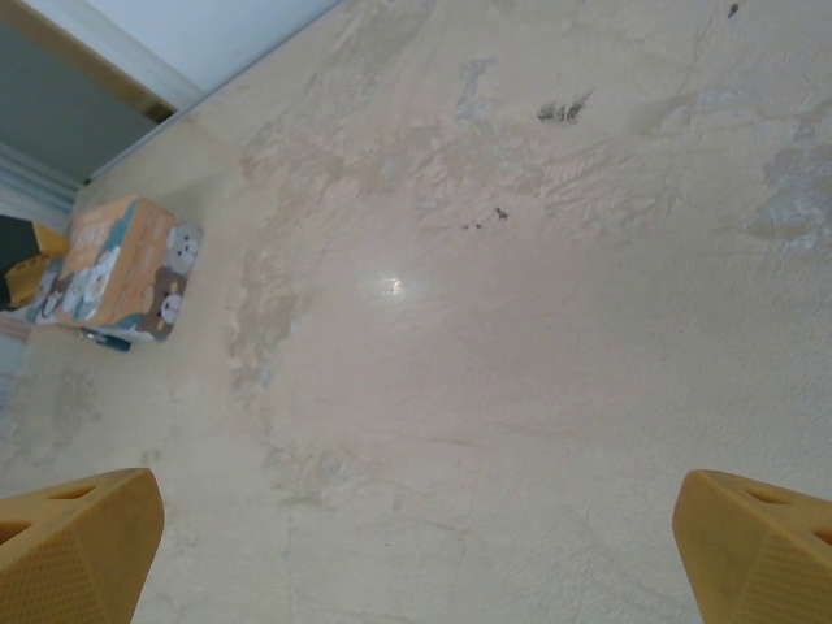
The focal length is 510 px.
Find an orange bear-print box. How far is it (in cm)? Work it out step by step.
Location: (120, 282)
Edges: (98, 329), (141, 198)
Size in pixels = sqrt((141 - 98)^2 + (329 - 198)^2) = 138 px
Actual size ≈ 12.9 cm
Distance from the camera = focal length * actual size / size in pixels = 510 * 12.9 / 138 = 47.7 cm
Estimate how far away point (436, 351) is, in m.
0.310
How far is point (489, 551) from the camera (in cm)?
25.0
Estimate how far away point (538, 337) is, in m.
0.274
